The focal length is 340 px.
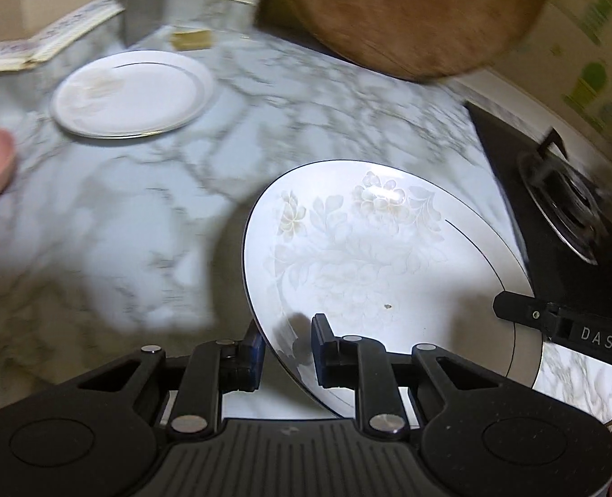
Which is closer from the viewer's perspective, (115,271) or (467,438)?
(467,438)

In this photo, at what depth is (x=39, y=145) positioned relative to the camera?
20.2 cm

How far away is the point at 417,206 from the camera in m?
0.23

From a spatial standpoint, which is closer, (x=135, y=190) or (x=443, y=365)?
(x=443, y=365)

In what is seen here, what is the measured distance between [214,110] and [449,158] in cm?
25.8

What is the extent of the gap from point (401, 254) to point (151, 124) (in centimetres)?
22.0

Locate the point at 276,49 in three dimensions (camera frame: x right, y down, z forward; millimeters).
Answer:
(-36, -257, 385)

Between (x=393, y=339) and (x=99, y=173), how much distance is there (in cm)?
22.7

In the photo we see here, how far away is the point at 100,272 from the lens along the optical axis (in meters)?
0.17

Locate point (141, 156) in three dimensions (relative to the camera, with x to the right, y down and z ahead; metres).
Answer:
(-0.122, -0.069, 0.226)

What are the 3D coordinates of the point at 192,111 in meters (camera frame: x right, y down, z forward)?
(-0.097, -0.118, 0.264)

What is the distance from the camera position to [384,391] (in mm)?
74

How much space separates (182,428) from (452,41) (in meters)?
0.50

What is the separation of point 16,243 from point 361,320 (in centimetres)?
22.3

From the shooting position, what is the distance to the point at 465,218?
9.20 inches

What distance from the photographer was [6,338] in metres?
0.13

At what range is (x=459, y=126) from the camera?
1.358ft

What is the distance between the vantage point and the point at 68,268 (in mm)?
165

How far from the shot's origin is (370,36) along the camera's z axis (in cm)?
37.9

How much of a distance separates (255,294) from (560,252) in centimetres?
36.7

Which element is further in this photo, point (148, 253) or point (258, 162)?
point (258, 162)

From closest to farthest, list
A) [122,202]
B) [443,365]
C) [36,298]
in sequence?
[443,365] → [36,298] → [122,202]

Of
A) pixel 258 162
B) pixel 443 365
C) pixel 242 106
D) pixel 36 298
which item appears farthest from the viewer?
pixel 242 106
